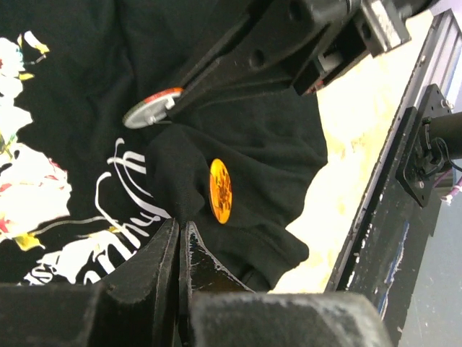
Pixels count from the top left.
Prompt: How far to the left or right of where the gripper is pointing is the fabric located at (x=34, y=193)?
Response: 0.087 metres left

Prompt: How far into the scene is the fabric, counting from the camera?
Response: Approximately 0.179 metres

